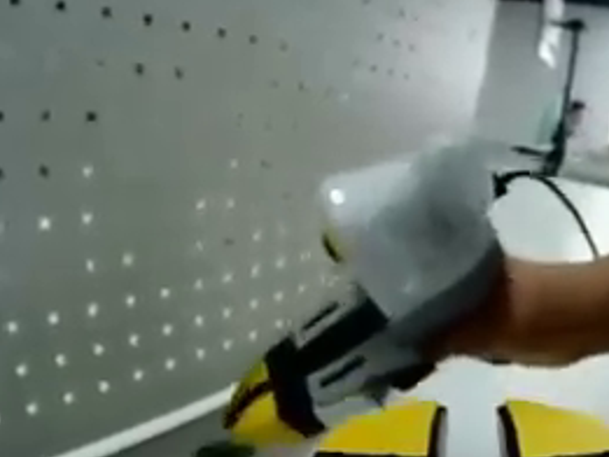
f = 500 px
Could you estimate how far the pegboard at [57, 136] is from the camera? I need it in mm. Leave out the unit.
224
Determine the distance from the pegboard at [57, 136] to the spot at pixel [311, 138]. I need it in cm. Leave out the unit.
19.1
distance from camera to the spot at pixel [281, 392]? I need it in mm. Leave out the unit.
252
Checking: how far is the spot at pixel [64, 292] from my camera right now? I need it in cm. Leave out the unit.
24.9
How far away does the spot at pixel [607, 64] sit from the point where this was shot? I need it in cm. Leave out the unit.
424.6
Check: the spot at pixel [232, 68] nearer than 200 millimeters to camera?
No
